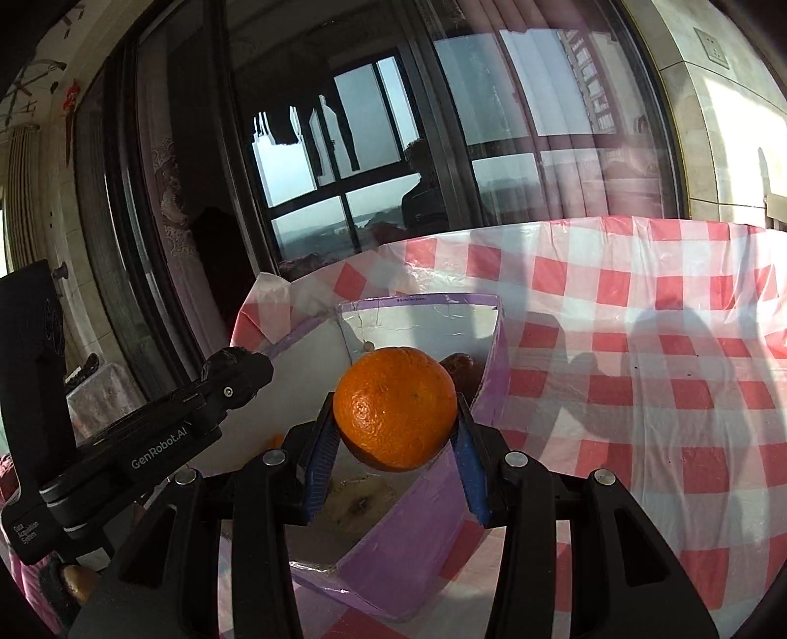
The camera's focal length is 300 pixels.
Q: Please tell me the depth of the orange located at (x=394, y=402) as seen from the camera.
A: 9.6 centimetres
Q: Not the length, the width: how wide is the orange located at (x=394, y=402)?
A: 4.4 centimetres
